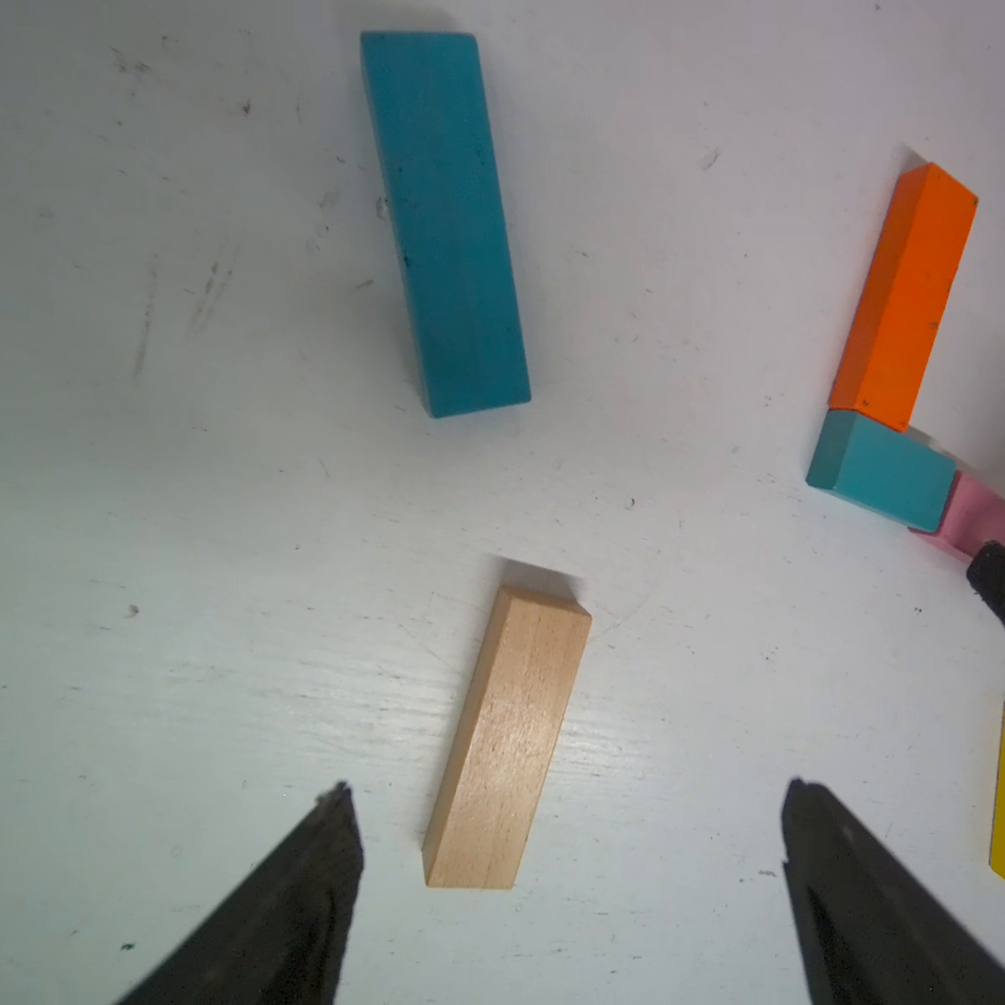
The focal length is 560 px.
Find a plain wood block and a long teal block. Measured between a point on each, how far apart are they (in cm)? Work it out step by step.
Plain wood block: pixel (507, 739), depth ≈ 17.5 cm
Long teal block: pixel (445, 227), depth ≈ 14.8 cm
Gap in the image plane ≈ 13.8 cm
Depth gap = 17.5 - 14.8 = 2.7 cm
Total distance = √(gap in the image plane² + depth gap²) = √(13.8² + 2.7²) = 14.1 cm
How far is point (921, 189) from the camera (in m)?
0.204
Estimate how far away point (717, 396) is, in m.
0.199
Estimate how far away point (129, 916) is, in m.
0.157
